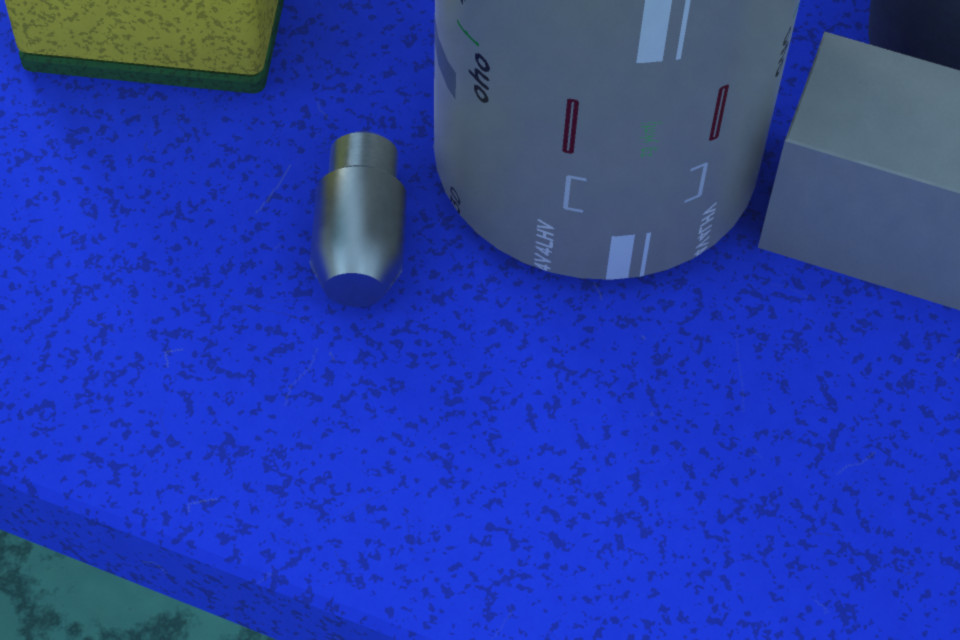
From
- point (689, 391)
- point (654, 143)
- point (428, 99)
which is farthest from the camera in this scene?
point (428, 99)

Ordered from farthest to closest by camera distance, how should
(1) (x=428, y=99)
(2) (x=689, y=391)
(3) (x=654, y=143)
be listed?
1. (1) (x=428, y=99)
2. (2) (x=689, y=391)
3. (3) (x=654, y=143)

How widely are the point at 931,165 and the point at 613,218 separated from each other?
2.67 inches

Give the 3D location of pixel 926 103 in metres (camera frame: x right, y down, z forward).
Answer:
(0.096, -0.047, 0.419)

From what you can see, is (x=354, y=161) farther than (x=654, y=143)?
Yes

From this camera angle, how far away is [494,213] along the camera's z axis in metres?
0.43

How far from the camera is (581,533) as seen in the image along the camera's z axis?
0.41 metres

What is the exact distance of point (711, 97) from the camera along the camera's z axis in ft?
1.27

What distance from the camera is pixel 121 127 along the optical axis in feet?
1.51

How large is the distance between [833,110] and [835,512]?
0.09 m

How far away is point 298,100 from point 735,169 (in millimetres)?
112

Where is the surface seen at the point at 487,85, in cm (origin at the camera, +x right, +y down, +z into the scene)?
(0.2, -4.8, 39.4)

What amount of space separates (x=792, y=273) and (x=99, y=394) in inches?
6.21

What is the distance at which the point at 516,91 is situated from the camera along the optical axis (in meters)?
0.39

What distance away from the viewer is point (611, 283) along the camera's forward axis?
17.32 inches

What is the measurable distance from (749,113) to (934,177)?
1.65 inches

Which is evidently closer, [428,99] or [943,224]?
[943,224]

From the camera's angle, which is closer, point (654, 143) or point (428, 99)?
point (654, 143)

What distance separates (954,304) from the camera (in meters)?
0.44

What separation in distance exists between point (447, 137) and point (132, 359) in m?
0.09

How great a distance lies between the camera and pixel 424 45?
1.565 feet

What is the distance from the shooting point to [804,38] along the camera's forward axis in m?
0.48

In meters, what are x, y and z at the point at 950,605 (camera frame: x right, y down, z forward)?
(0.097, 0.059, 0.399)
